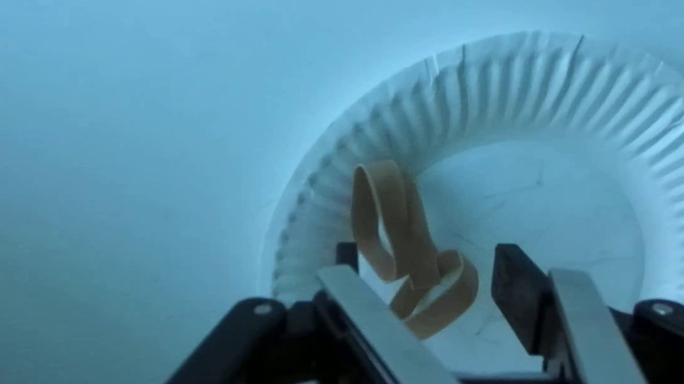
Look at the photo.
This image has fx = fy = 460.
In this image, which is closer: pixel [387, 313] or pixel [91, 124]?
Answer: Pixel [387, 313] is nearer.
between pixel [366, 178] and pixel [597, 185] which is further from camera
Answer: Looks like pixel [597, 185].
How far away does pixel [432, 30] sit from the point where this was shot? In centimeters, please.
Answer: The depth is 18.9 centimeters.
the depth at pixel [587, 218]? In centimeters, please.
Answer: 21.4 centimeters, roughly.
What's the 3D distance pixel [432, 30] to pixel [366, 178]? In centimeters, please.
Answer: Estimated: 6.6 centimeters.
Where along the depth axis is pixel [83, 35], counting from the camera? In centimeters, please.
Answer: Somewhere near 18.6 centimeters.
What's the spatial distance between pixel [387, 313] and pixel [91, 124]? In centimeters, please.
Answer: About 15.7 centimeters apart.
